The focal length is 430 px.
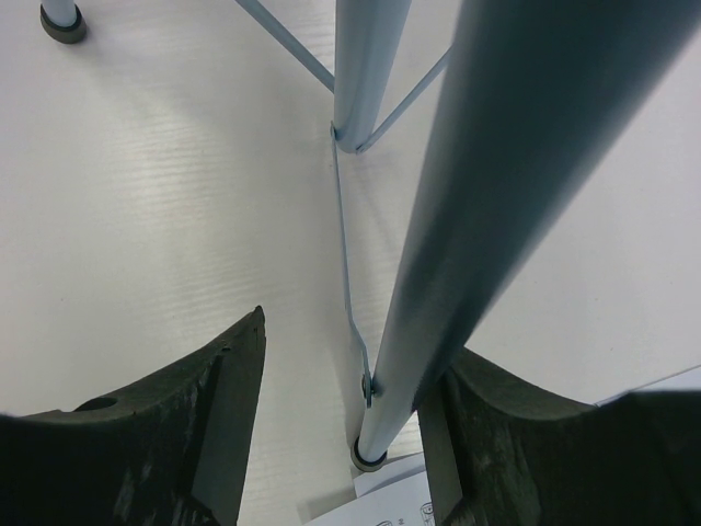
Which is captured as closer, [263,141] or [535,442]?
[535,442]

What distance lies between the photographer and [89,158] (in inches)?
9.40

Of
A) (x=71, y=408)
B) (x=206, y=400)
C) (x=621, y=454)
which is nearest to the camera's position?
(x=621, y=454)

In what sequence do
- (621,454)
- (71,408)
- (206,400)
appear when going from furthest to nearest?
(71,408) → (206,400) → (621,454)

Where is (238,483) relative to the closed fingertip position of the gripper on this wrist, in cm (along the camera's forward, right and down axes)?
(-3.6, -2.5, 3.8)

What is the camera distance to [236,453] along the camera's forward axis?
0.112 metres

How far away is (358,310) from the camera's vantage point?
0.803 feet

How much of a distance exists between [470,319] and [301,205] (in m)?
0.187

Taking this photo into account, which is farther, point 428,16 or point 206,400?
point 428,16

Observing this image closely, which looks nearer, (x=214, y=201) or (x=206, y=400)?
(x=206, y=400)

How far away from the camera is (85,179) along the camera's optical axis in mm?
238

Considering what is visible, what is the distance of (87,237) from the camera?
238 millimetres

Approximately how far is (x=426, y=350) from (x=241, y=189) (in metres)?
0.188

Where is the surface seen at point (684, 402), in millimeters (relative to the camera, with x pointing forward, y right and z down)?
(33, 26, 11)

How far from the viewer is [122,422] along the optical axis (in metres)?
0.060

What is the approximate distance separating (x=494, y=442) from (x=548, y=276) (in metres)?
0.211

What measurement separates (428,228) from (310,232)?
19.1 centimetres

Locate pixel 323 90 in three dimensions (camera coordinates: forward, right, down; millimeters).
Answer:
(246, -17, -100)

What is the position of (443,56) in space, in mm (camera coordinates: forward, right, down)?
(249, 52, -122)

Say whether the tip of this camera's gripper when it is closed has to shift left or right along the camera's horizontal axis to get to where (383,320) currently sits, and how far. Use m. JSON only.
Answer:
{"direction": "right", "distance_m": 0.023}

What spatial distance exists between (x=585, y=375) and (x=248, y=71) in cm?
26.3

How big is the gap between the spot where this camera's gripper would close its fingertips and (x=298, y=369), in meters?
0.104

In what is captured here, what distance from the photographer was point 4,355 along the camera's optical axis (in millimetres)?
235

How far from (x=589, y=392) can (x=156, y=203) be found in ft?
0.895

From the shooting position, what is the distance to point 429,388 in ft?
0.338

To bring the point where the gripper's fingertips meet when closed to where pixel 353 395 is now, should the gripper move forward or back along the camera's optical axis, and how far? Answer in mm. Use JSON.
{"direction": "forward", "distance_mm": 95}

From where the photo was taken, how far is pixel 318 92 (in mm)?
245
